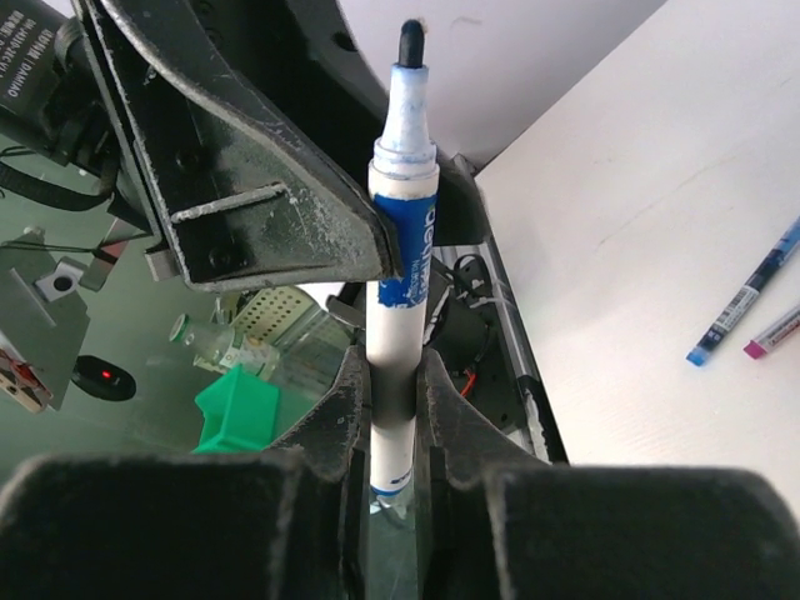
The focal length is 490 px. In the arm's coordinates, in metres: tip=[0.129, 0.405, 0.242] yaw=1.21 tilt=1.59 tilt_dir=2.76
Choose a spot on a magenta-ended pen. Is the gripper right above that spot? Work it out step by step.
Magenta-ended pen: pixel (763, 344)
Where the gripper would land: (716, 510)
Error right in the image ~ 0.061 m
Error up in the image ~ 0.076 m
Image right, in the arm's axes = (cos(yaw), sin(yaw)) = (cos(1.21), sin(1.21)) = (0.353, 0.936)
Image up, in the arm's axes = (-sin(yaw), cos(yaw)) = (-0.936, 0.353)
Move = error right * image right + error up * image up = 0.061 * (0.353, 0.936) + 0.076 * (-0.936, 0.353) = (-0.050, 0.084) m
Goal = tip + move = (0.129, 0.405) + (-0.050, 0.084) = (0.079, 0.489) m
Distance to move = sqrt((-0.050)**2 + 0.084**2) = 0.098 m
Lined up (within 0.02 m)? 0.098 >= 0.02, so no
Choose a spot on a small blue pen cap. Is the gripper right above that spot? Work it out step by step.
Small blue pen cap: pixel (698, 355)
Where the gripper would land: (716, 510)
Error right in the image ~ 0.027 m (measured parallel to the ground, though from here the point appears left of the landing spot)
Error up in the image ~ 0.087 m
Image right, in the arm's axes = (cos(yaw), sin(yaw)) = (cos(1.21), sin(1.21)) = (0.353, 0.936)
Image up, in the arm's axes = (-sin(yaw), cos(yaw)) = (-0.936, 0.353)
Move = error right * image right + error up * image up = 0.027 * (0.353, 0.936) + 0.087 * (-0.936, 0.353) = (-0.072, 0.056) m
Goal = tip + move = (0.129, 0.405) + (-0.072, 0.056) = (0.057, 0.461) m
Distance to move = sqrt((-0.072)**2 + 0.056**2) = 0.091 m
Lined up (within 0.02 m)? 0.091 >= 0.02, so no
